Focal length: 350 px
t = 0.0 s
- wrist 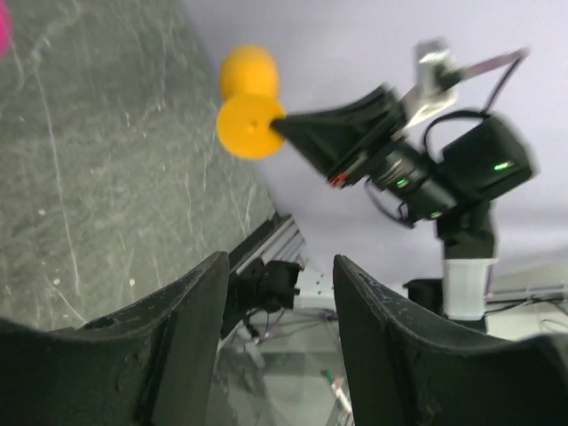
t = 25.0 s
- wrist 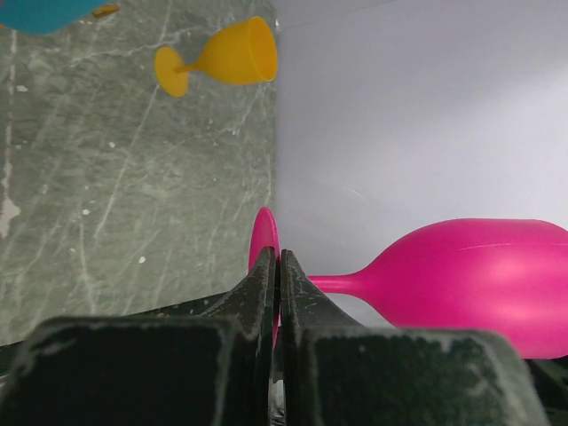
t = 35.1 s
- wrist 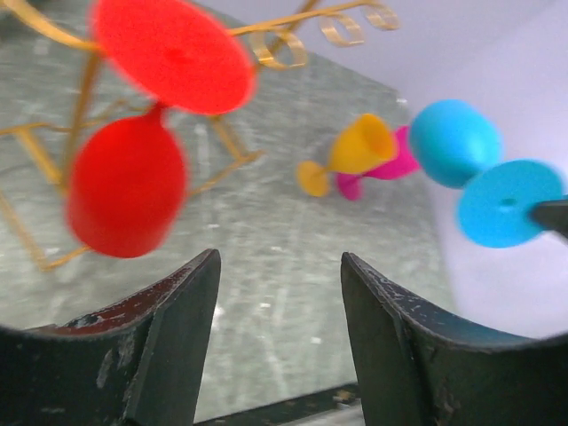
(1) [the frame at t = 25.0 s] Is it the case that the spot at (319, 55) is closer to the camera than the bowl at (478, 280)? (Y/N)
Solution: N.
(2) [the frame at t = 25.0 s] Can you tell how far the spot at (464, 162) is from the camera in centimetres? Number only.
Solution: 74.0
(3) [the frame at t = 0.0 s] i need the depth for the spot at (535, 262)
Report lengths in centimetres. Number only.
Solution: 74.9
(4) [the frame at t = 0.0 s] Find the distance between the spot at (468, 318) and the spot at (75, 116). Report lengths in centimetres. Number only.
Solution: 67.3
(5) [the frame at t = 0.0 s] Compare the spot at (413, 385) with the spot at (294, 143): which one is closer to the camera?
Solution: spot at (413, 385)
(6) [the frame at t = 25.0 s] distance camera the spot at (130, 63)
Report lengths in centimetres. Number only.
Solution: 47.2
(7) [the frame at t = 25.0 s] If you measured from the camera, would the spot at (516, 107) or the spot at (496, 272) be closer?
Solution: spot at (496, 272)
